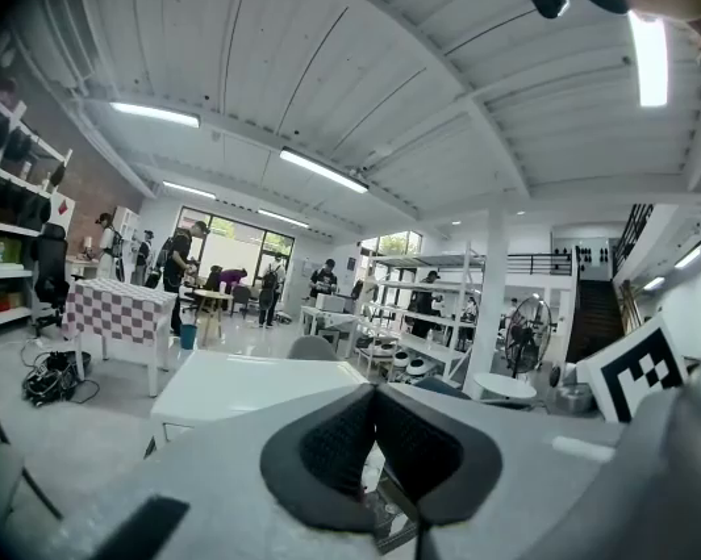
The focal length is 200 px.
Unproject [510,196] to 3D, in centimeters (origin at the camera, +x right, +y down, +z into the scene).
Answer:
(216.4, -117.8, 209.2)

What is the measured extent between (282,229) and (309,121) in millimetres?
3286

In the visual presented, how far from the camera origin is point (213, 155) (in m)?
2.807

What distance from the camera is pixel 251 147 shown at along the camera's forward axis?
257.4 cm

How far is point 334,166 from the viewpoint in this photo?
2.673 meters

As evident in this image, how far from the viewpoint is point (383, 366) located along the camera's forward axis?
2682 mm

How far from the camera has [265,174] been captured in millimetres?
3320

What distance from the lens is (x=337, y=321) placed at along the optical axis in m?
3.174

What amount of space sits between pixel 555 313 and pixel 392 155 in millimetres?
7371

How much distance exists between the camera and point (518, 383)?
1125 mm

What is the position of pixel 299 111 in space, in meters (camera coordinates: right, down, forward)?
(-0.607, -1.851, 1.796)

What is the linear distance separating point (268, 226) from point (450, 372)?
5012 mm

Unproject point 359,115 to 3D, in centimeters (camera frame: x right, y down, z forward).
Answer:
(5.4, -173.6, 174.3)

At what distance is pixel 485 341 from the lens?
6.785 ft

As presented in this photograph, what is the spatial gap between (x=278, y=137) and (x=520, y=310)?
136.56 inches

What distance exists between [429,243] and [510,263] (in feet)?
13.668

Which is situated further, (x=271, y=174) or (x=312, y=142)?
(x=271, y=174)

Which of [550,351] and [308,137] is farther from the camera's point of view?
[550,351]

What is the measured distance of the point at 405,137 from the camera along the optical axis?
1896mm

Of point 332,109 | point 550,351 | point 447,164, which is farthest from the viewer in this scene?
point 550,351

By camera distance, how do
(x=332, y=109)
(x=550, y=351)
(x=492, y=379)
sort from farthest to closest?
1. (x=550, y=351)
2. (x=332, y=109)
3. (x=492, y=379)

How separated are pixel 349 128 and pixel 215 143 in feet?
7.212

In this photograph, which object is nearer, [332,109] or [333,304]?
[332,109]
